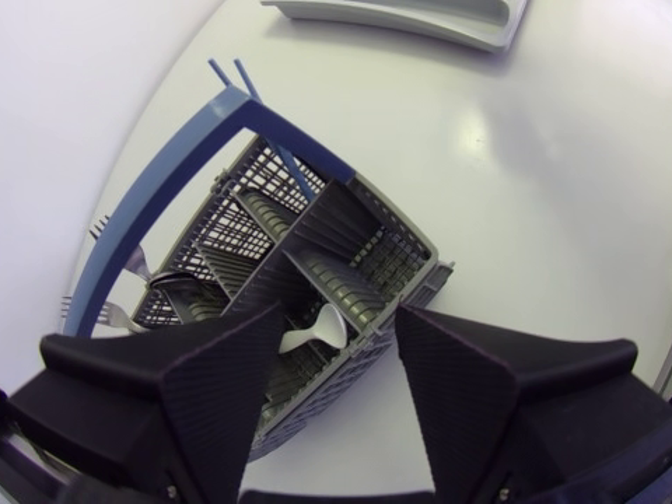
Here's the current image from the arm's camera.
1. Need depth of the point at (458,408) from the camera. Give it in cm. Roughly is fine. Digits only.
6
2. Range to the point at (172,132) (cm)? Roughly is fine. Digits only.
45
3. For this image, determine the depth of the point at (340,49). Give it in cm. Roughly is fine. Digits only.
35
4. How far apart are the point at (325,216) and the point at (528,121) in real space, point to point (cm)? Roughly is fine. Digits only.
22
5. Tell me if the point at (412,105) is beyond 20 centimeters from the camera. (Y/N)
Y.
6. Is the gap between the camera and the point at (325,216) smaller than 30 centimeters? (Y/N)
Y.
